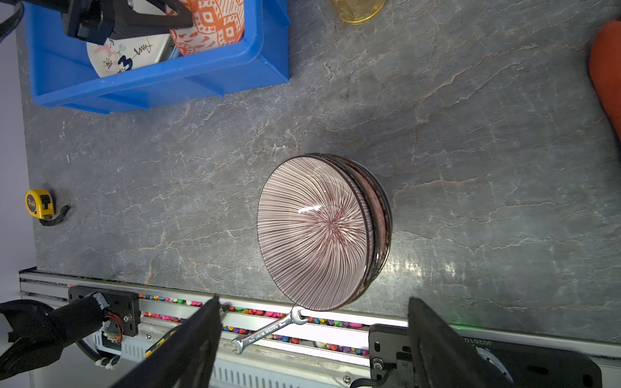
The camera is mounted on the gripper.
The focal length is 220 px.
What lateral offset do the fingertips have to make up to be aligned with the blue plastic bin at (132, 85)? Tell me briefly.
For the blue plastic bin: 198 millimetres to the left.

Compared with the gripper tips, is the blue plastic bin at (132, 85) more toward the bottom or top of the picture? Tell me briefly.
The blue plastic bin at (132, 85) is nearer the top of the picture than the gripper tips.

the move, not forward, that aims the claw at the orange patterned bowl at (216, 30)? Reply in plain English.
Needs 106 millimetres to the left and 125 millimetres up to point at the orange patterned bowl at (216, 30).

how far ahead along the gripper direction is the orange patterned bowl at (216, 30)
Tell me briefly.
It's 234 millimetres.

